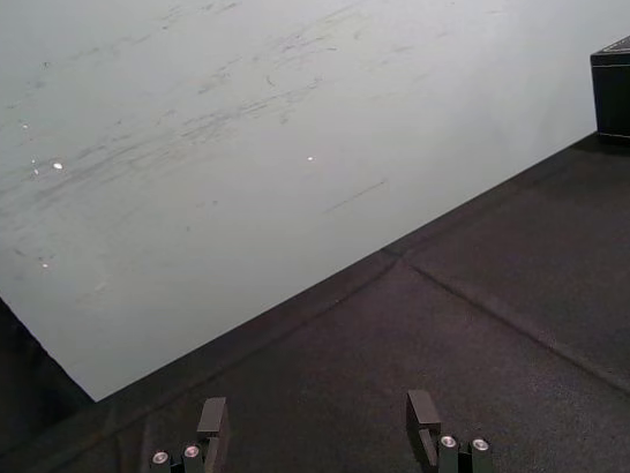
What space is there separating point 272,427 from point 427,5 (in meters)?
0.595

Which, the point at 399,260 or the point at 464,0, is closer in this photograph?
the point at 399,260

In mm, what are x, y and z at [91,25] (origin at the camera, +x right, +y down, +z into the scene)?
(-285, -269, 571)

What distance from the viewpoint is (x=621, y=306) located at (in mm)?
344

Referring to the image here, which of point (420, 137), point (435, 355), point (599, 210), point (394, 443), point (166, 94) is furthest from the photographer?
point (420, 137)

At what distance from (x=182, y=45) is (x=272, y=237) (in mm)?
290

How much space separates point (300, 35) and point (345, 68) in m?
0.077

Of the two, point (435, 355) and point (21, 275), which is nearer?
point (435, 355)

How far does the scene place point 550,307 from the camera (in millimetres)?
374

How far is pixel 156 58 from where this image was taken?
1.934 ft

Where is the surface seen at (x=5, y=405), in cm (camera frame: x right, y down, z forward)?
(-39.0, 21.3, 55.9)

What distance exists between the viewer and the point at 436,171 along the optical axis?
0.741 meters

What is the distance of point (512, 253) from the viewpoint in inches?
18.34

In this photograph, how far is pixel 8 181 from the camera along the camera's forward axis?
22.96 inches

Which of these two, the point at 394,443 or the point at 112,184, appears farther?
the point at 112,184

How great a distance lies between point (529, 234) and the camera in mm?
483

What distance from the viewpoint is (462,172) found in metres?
0.758

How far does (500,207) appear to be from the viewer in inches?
21.96

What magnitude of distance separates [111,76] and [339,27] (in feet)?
1.027

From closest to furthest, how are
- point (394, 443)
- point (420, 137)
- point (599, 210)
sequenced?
point (394, 443), point (599, 210), point (420, 137)

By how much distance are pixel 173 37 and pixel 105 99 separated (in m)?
0.121

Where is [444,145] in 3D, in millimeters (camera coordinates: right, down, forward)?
(205, -144, 731)

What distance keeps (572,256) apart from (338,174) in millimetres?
353
